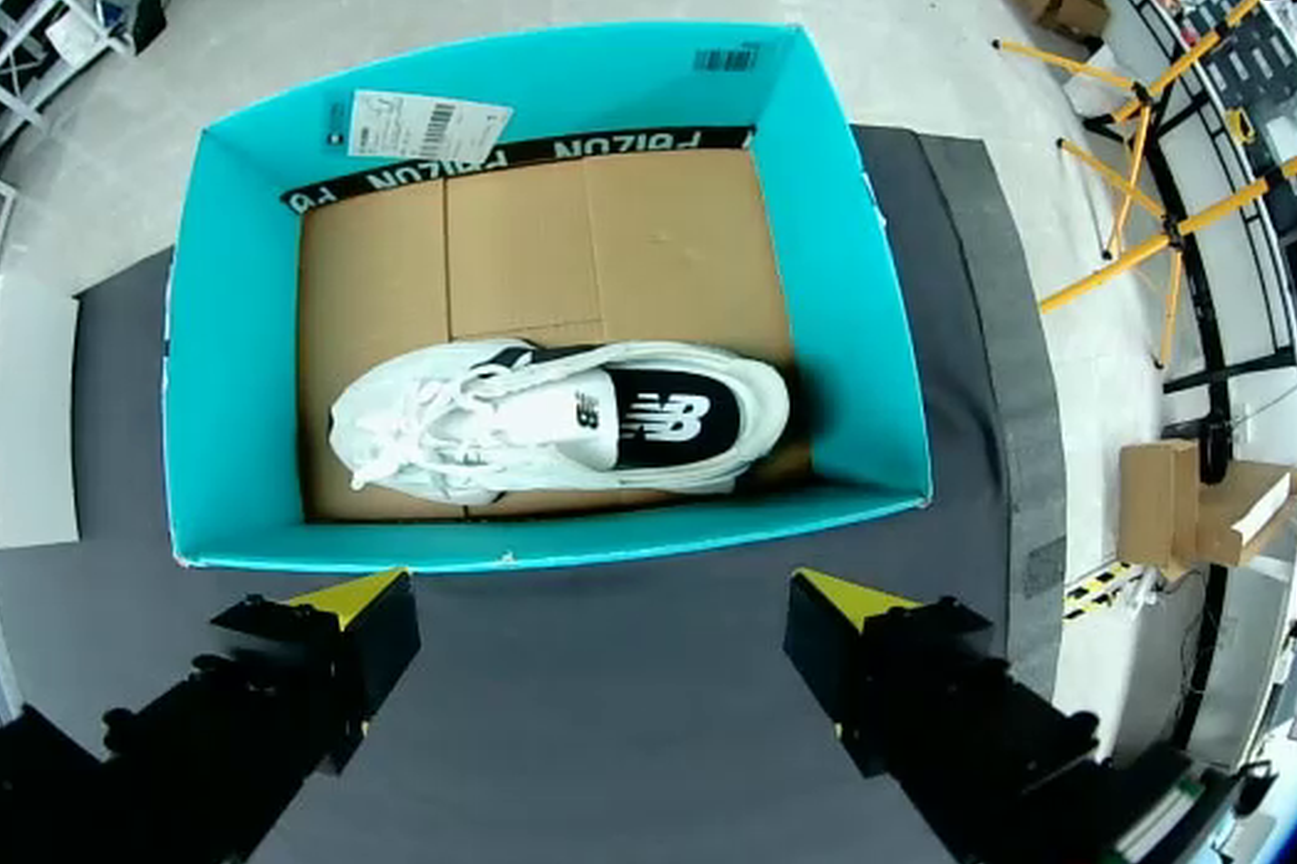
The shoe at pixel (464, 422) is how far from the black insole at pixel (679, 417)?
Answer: Roughly 129 mm in a straight line.
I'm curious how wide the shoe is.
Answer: 77 mm or so.
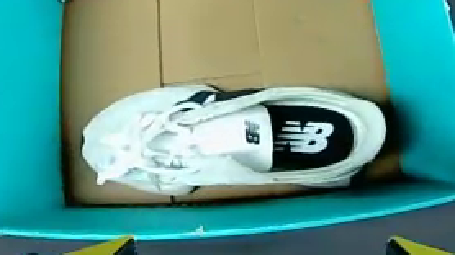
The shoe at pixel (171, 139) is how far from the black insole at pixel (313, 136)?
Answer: Roughly 129 mm in a straight line.
